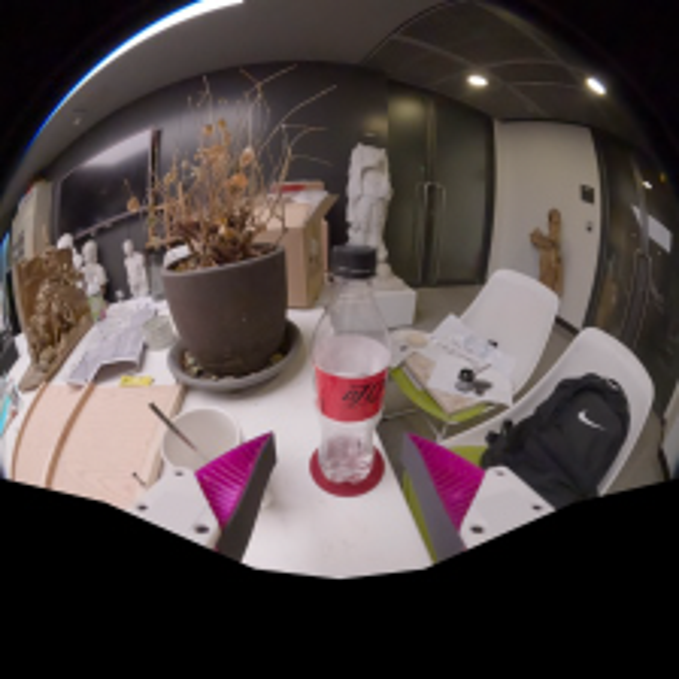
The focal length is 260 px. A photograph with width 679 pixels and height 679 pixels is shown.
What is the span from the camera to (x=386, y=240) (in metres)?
2.80

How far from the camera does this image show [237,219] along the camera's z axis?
0.36 m

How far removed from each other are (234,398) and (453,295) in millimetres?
3093

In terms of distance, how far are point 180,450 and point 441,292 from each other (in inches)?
127.72

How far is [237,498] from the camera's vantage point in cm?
8.4

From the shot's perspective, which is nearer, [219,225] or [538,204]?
[219,225]

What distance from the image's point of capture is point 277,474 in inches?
10.97

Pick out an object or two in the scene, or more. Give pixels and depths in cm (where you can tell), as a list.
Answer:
- red coaster (347, 489): 26.1 cm
- potted plant (222, 259)
- clear plastic bottle (353, 386)
- white table (304, 522): 22.4 cm

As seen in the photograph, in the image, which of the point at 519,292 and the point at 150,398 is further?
the point at 519,292

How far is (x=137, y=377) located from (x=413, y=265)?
3.07 meters

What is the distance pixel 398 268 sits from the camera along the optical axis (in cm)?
300.3

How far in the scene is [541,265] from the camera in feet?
7.27

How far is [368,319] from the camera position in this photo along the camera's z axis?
17.8 cm

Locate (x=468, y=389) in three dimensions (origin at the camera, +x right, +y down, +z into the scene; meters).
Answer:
(0.407, 0.165, 0.769)

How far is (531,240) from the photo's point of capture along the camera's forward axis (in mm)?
2323

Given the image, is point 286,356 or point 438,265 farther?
point 438,265

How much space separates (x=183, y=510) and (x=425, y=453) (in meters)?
0.11

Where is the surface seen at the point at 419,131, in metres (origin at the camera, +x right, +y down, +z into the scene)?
(0.901, -2.362, 2.223)
